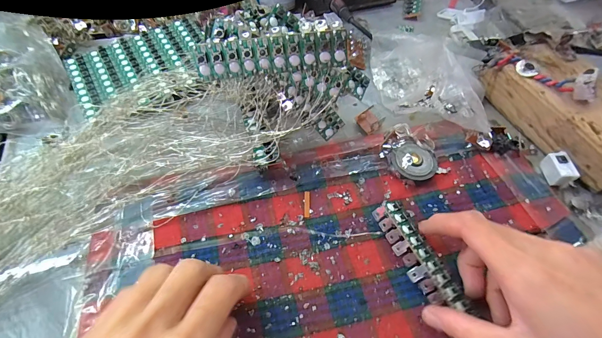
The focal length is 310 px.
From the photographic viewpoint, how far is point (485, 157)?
0.27 meters

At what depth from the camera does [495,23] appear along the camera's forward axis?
0.38 meters

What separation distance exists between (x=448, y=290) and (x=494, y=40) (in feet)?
0.97

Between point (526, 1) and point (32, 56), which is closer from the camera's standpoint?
point (32, 56)

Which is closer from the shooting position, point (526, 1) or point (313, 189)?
point (313, 189)

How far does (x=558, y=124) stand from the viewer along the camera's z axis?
25.9cm

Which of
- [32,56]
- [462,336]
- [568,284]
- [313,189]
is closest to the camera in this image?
[568,284]

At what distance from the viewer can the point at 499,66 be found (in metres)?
0.29

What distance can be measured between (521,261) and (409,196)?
104mm

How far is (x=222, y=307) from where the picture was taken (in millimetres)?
149

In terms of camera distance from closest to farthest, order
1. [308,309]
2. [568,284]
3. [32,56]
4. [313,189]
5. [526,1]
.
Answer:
1. [568,284]
2. [308,309]
3. [313,189]
4. [32,56]
5. [526,1]

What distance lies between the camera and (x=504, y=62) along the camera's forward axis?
0.929 feet

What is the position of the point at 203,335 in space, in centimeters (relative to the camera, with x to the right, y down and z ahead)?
(-4.1, 7.1, 13.1)

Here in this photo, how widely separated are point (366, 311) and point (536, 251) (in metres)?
0.10

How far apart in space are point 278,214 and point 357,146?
0.299 feet

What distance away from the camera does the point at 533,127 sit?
280 mm

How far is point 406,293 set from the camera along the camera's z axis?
212mm

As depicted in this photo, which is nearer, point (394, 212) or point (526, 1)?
point (394, 212)

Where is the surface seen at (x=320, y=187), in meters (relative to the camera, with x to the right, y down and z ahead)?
(0.016, 0.015, 0.250)

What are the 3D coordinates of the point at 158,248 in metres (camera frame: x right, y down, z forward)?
(-0.102, 0.057, 0.221)

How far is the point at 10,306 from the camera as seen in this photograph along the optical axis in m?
0.20

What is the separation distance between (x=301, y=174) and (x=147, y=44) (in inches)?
8.34

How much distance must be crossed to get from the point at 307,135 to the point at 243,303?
144mm
